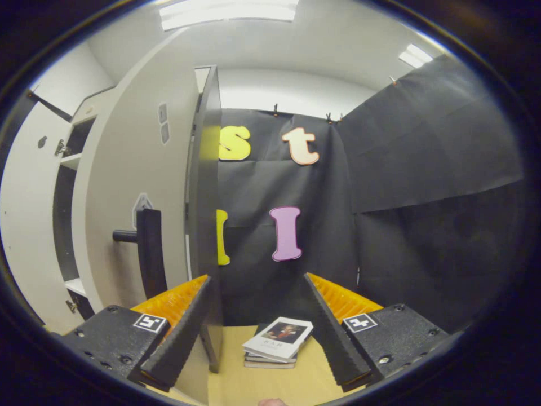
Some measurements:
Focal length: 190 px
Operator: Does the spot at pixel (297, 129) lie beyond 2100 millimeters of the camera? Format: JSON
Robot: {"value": false}
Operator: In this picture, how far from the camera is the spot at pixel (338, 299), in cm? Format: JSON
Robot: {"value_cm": 9.9}
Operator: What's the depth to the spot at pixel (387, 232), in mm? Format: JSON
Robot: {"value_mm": 744}
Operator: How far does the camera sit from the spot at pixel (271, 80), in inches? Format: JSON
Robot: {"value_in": 44.6}
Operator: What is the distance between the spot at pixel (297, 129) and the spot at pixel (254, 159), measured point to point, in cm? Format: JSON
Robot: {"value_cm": 35.3}
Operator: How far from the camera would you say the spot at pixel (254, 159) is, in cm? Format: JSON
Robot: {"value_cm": 91.4}
